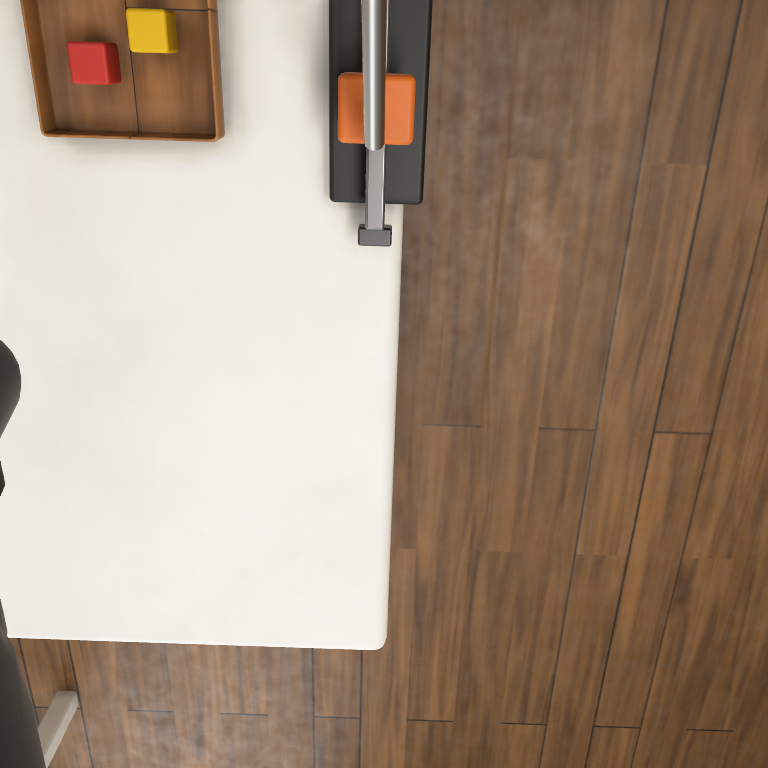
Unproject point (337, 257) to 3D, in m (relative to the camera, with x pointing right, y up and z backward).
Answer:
(-0.052, 0.142, -0.825)

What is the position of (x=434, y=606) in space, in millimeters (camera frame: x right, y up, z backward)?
(139, -613, -2023)

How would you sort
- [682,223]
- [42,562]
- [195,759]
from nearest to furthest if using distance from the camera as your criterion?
[42,562] → [682,223] → [195,759]

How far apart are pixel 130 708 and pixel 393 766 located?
825mm

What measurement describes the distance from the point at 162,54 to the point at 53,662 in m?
1.947

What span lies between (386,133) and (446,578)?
152.0 centimetres

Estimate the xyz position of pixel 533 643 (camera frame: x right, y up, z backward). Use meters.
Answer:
(0.422, -0.732, -2.072)

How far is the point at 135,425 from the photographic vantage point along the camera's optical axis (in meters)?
0.918

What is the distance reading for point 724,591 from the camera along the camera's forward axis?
6.509 feet

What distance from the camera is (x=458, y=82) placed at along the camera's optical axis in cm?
146.8

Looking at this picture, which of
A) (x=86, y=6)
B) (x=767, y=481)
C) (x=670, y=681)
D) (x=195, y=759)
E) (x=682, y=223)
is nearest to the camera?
(x=86, y=6)

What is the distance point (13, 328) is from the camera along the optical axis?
867 mm

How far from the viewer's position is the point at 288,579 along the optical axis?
1.014 meters

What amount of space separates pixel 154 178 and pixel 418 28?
0.317 meters

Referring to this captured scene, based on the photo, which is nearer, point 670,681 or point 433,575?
point 433,575

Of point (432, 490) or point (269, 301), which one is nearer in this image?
point (269, 301)

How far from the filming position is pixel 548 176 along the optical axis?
1.541m

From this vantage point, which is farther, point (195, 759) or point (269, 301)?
point (195, 759)

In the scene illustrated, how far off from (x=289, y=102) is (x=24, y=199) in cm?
31.2

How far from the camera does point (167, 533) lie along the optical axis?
98.6cm

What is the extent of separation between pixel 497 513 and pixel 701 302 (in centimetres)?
70.9

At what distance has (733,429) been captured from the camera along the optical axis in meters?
1.780

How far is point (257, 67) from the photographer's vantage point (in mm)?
744
